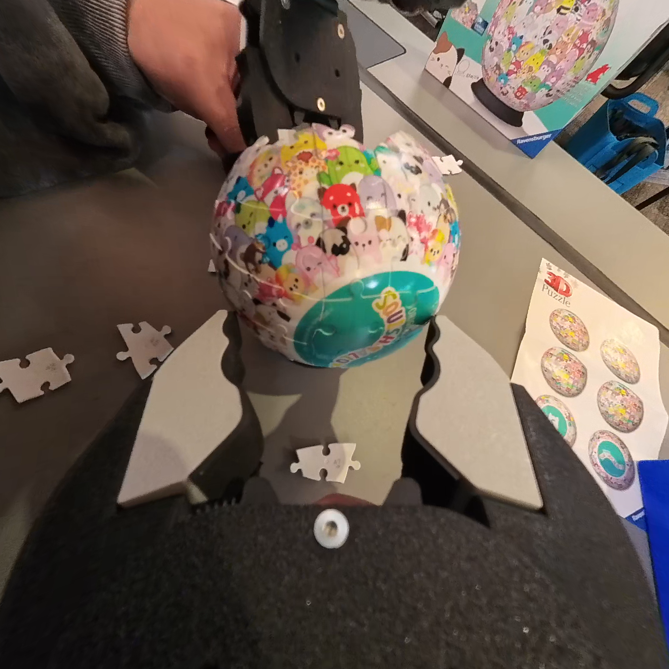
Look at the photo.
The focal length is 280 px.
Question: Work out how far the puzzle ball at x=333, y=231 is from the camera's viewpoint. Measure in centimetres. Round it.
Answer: 9 centimetres.

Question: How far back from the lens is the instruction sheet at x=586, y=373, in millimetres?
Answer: 258 millimetres.

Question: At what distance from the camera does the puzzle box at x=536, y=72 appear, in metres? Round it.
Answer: 0.31 metres.

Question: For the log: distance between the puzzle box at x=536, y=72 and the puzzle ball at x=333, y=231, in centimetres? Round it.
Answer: 41 centimetres.

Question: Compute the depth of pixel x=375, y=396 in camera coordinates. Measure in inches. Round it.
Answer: 8 inches.

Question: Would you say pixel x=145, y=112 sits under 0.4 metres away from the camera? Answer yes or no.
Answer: Yes.

